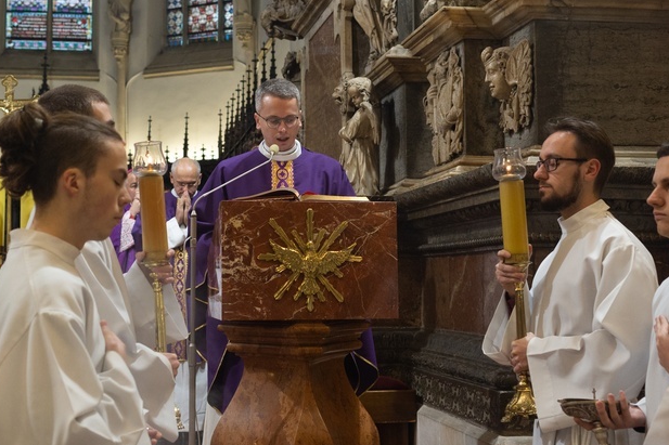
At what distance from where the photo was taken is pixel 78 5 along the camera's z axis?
23.5 meters

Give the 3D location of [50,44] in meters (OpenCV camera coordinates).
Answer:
(-6.40, -4.01, 23.39)

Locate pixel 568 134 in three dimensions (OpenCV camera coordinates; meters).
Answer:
(0.80, -0.30, 3.47)

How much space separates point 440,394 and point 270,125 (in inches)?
75.8

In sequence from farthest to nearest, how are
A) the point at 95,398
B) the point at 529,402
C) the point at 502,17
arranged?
the point at 502,17, the point at 529,402, the point at 95,398

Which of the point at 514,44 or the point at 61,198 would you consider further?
the point at 514,44

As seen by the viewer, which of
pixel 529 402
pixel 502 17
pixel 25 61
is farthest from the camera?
pixel 25 61

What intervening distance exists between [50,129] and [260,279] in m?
1.29

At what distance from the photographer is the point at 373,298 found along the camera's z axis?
141 inches

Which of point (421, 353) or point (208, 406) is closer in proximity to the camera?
point (208, 406)

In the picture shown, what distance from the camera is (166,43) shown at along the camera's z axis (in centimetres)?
2278

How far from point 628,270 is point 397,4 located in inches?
193

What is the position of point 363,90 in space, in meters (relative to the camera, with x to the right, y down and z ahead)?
(0.22, -1.00, 7.75)

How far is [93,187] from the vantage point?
233 centimetres

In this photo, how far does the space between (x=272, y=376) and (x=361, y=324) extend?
38 cm

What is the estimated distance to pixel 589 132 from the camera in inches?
136

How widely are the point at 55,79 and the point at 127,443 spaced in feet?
71.9

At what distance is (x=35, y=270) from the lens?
2218mm

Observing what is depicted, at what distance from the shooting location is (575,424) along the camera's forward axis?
3325 mm

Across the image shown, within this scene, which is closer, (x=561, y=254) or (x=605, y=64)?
(x=561, y=254)

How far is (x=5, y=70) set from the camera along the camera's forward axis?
22902mm

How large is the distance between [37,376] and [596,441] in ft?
6.13

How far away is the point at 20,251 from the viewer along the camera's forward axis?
2294mm
